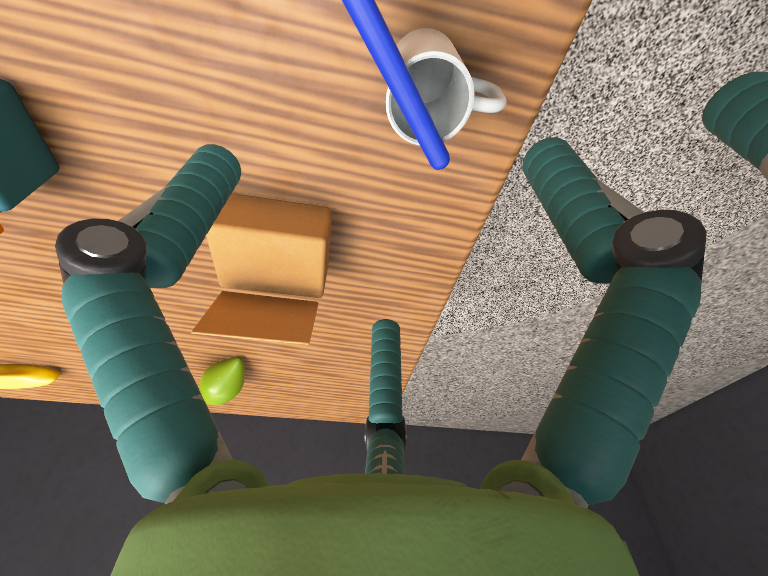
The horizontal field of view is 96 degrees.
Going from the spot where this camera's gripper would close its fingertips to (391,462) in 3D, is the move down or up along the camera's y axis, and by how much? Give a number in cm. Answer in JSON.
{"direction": "down", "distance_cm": 8.0}

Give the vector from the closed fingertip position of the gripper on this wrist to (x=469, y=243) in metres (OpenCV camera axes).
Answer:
(0.123, -0.043, 0.366)

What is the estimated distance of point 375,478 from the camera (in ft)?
0.18

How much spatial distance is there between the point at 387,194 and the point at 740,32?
1.32 meters

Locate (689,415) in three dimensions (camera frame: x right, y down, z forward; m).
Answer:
(2.551, 1.064, 2.871)

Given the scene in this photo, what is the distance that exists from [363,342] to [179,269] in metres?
0.62

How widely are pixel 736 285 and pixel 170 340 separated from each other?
8.355 ft

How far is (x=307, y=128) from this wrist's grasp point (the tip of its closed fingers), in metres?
0.30

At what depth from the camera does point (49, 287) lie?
573 mm

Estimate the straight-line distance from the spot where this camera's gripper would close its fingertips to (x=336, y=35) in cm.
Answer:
28.1

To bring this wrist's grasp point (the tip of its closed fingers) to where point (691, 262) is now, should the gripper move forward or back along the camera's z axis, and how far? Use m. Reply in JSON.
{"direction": "back", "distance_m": 0.068}

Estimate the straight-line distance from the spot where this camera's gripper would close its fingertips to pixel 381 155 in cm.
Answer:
29.9

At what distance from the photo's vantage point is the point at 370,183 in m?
0.42

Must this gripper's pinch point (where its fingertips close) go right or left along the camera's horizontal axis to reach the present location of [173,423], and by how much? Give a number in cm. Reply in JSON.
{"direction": "left", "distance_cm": 3.4}

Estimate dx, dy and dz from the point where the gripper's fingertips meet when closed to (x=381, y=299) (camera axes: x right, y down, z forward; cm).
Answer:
(-0.4, 4.0, 46.1)

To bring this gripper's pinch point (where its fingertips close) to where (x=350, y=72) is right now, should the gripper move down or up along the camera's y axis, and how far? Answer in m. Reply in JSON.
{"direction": "up", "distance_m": 0.189}

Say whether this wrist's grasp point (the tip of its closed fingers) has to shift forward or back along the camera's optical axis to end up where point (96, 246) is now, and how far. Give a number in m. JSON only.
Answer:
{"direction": "back", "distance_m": 0.064}

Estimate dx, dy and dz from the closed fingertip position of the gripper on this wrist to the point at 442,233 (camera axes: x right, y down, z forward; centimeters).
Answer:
(8.2, -5.6, 35.3)

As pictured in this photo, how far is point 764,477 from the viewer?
233.9 cm

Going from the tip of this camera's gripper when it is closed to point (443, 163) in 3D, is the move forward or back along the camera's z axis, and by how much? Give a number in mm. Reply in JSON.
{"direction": "forward", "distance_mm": 166}
